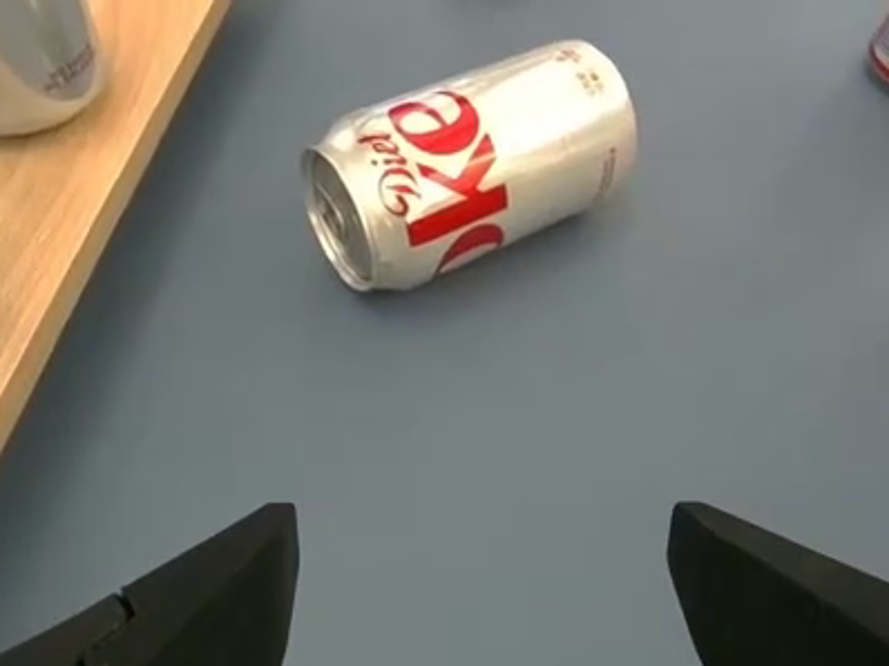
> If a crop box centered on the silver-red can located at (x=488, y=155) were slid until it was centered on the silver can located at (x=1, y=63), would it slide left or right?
left
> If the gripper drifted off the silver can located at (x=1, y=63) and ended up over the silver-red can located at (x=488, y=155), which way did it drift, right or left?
right
